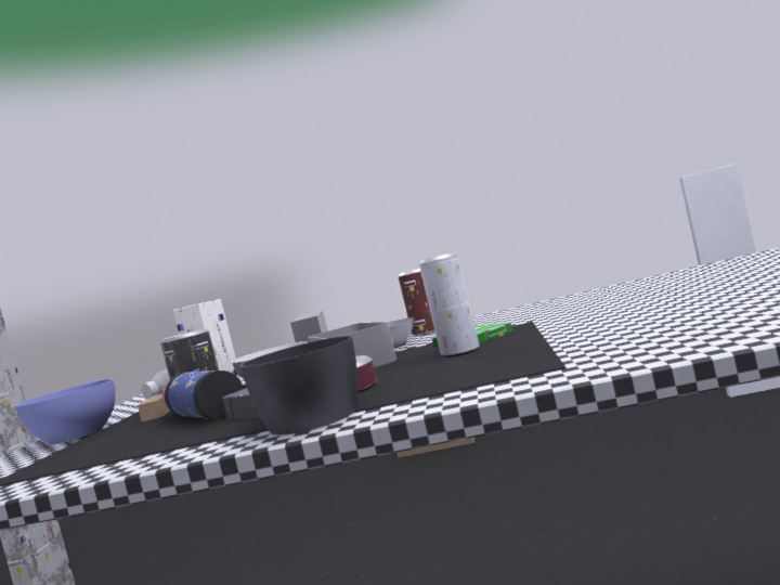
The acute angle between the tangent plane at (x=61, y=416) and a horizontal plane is 73°.
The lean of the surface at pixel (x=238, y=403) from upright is 0°.
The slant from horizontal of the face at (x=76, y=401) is 85°.
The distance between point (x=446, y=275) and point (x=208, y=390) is 33.2 cm.
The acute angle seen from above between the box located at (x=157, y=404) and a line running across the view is 88°.
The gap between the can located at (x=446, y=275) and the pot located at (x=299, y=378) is 17.7 cm.
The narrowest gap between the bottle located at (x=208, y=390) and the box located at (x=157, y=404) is 1.9 cm.
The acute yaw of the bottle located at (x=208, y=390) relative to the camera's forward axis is 39°.
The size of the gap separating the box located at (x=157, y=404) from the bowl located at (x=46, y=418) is 4.9 cm.
